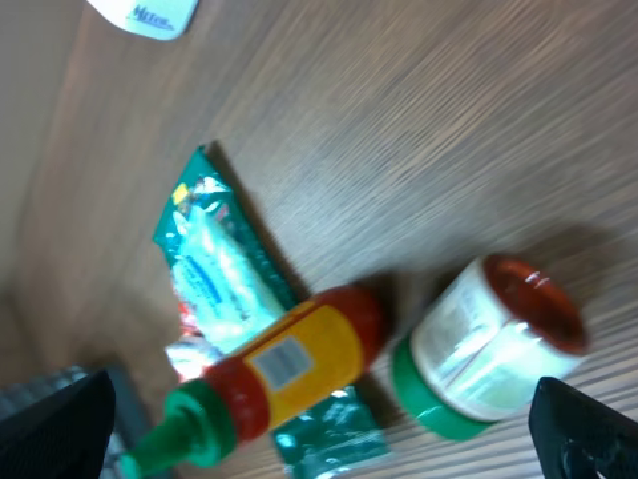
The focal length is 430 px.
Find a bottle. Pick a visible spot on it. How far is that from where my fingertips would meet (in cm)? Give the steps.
Where the fingertips would meet: at (321, 396), depth ≈ 9.5 cm
Bottle: at (317, 350), depth ≈ 24.2 cm
Forward = object depth − fingertip depth = 24.2 − 9.5 = 14.7 cm
Right of the fingertips ≈ -0.3 cm
Down from the fingertips ≈ 2.8 cm
Straight-line distance = √(forward² + right² + down²) = √(14.7² + (-0.3)² + 2.8²) = 15.0 cm
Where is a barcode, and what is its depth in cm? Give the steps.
Location: (283, 361)
Opposite edges: (262, 376), (303, 349)
Size in pixels = √((303 − 262)² + (376 − 349)²) = 49 px
True size ≈ 2.7 cm
Distance = focal length × true size ÷ size in pixels = 430 × 2.7 ÷ 49 = 23.7 cm
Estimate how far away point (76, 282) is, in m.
0.644
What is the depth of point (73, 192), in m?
0.584
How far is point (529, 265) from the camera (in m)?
0.237
